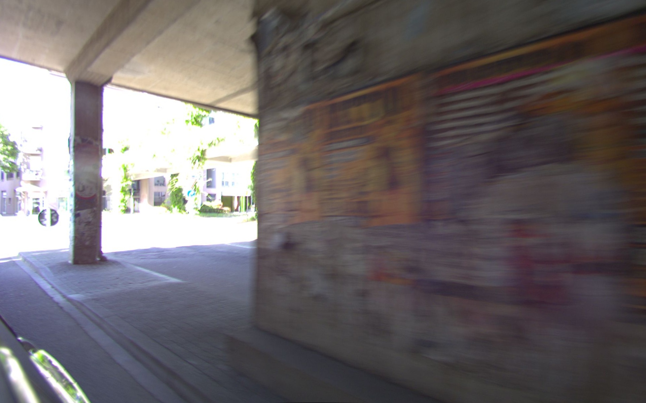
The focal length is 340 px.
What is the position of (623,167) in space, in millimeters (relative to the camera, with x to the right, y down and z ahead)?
(1232, -129, 1352)

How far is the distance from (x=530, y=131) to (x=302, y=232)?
1262 cm

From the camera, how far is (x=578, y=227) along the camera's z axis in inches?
57.6

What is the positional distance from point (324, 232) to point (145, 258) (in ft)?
22.4

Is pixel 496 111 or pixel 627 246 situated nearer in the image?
pixel 627 246

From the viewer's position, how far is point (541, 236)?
1545 mm

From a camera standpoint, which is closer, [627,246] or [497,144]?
[627,246]

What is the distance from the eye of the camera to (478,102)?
1.74 metres

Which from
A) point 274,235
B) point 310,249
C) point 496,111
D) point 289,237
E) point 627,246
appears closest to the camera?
point 627,246

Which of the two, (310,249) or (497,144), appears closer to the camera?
(497,144)

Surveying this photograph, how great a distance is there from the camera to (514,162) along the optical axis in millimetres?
1625

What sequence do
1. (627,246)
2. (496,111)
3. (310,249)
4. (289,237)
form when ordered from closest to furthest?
(627,246)
(496,111)
(310,249)
(289,237)

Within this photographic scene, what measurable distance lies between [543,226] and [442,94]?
2.74ft

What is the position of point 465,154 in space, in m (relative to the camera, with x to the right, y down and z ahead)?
(0.77, -0.23, 1.75)

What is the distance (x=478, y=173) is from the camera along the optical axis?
174 cm

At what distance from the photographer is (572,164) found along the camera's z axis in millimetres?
1476

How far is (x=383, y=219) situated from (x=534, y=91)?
0.97 m

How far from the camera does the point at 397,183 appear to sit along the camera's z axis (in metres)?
2.02

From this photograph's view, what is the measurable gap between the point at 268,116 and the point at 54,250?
11.0 meters

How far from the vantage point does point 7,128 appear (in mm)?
34038

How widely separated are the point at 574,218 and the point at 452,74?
0.90 metres

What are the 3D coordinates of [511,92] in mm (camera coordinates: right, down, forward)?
(944, -513, 1634)

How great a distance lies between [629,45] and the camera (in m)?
1.34
